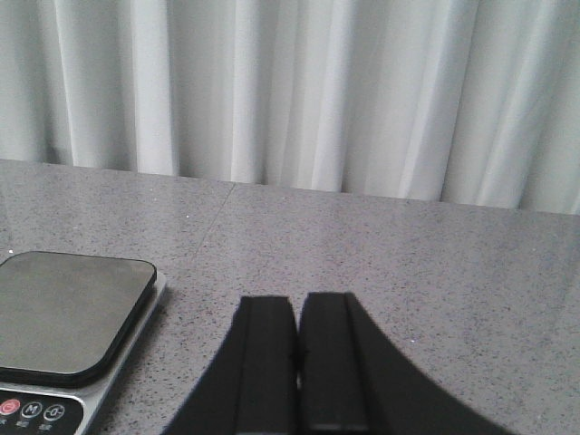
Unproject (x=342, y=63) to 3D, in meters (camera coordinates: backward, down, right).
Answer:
(-0.636, -0.203, 0.078)

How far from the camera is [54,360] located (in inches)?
12.15

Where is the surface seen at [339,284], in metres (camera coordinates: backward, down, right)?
(-0.477, 0.082, 0.056)

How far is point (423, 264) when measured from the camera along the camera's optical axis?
1.733 feet

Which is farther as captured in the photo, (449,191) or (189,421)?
(449,191)

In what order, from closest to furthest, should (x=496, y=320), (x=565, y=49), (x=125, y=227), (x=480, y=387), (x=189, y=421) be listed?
(x=189, y=421), (x=480, y=387), (x=496, y=320), (x=125, y=227), (x=565, y=49)

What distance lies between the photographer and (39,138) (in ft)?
2.448

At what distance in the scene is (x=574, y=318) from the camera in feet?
1.482

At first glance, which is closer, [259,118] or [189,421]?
[189,421]

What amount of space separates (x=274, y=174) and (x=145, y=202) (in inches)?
8.38

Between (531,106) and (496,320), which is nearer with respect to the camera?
(496,320)

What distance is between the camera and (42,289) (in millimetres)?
377

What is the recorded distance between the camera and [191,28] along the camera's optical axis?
0.648 meters

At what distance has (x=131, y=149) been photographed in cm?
75.4

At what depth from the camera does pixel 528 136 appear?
0.661 meters

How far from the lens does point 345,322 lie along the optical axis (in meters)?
0.098

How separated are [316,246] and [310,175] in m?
0.202

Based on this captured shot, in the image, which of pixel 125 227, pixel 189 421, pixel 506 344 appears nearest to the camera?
pixel 189 421

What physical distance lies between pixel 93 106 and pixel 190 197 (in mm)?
217

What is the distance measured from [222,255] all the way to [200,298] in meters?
0.084

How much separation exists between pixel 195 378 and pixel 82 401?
8.2cm

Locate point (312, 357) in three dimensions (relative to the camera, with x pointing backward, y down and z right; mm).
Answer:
(-86, 29, 5)

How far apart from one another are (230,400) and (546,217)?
72.5 cm
